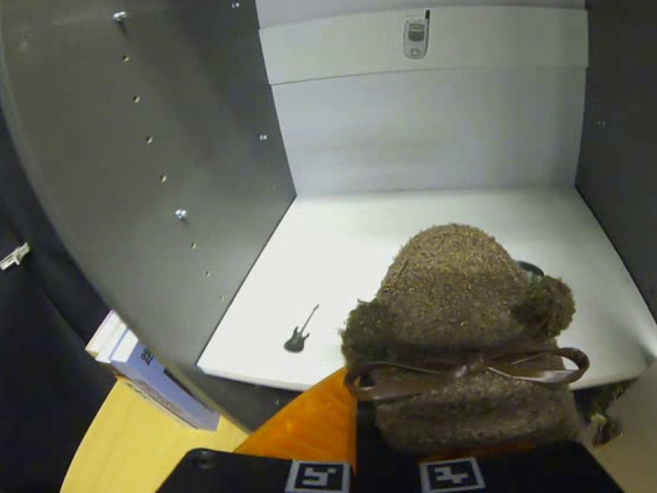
Give a pixel on a small phone-shaped sticker, and its distance along the optical axis in mm. Return JSON.
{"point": [415, 37], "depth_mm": 306}
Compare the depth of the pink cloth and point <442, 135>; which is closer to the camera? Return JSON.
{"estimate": null}
Find the white back panel and give the pixel. Return JSON.
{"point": [425, 118]}
